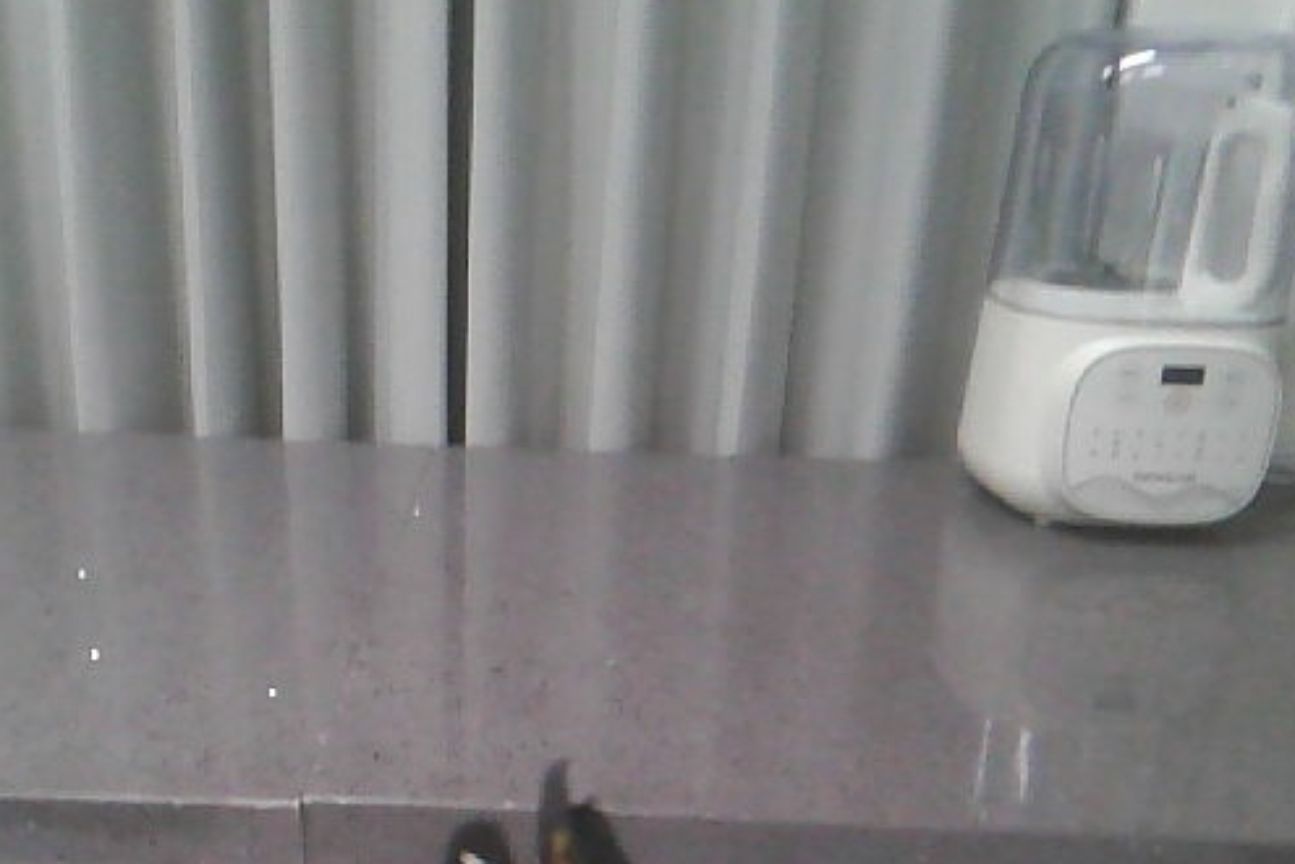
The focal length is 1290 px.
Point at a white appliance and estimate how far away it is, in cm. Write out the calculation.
Pixel: (1126, 378)
Edge pixels: (995, 256), (1288, 295)
Size in pixels = sqrt((1288 - 995)^2 + (295 - 256)^2) = 296 px
Physical size ≈ 22.4 cm
Distance from the camera = focal length * physical size / size in pixels = 1290 * 22.4 / 296 = 97.6 cm
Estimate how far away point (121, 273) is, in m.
1.183
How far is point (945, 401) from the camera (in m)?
1.218
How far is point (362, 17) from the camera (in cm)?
111.3
